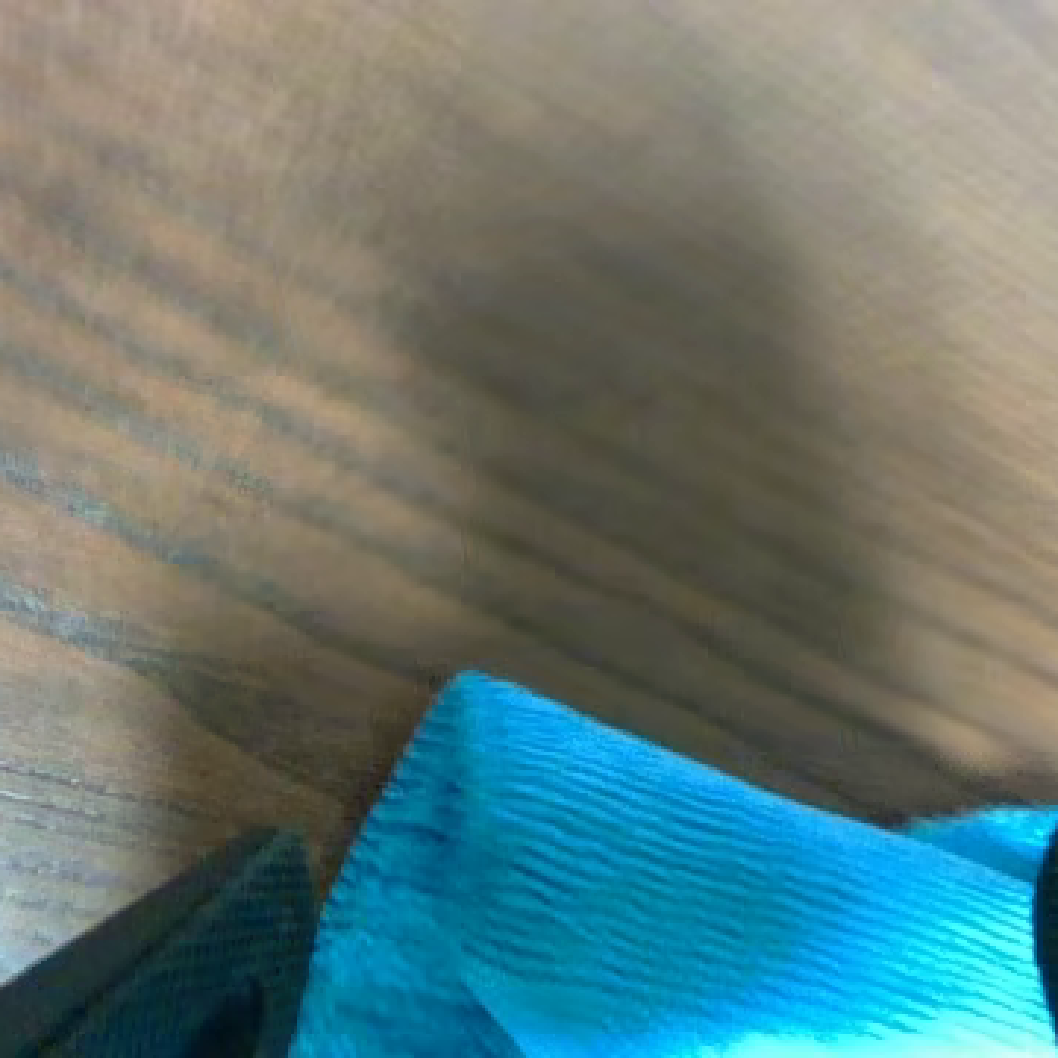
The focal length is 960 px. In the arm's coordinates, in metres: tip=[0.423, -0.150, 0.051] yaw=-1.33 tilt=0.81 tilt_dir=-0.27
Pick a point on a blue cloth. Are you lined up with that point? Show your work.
Blue cloth: pixel (601, 906)
Spot straight below the gripper: (510, 835)
Offset right in the image ≈ 0.012 m
Offset up in the image ≈ -0.009 m
Image right, in the arm's axes = (cos(yaw), sin(yaw)) = (cos(-1.33), sin(-1.33)) = (0.238, -0.971)
Image up, in the arm's axes = (-sin(yaw), cos(yaw)) = (0.971, 0.238)
Move = offset right * image right + offset up * image up = 0.012 * (0.238, -0.971) + (-0.009) * (0.971, 0.238) = (-0.006, -0.014) m
Target = tip + move = (0.423, -0.150) + (-0.006, -0.014) = (0.417, -0.164) m
Distance to move = sqrt((-0.006)^2 + (-0.014)^2) = 0.015 m
Lined up (within 0.02 m)? 0.015 < 0.02, so yes
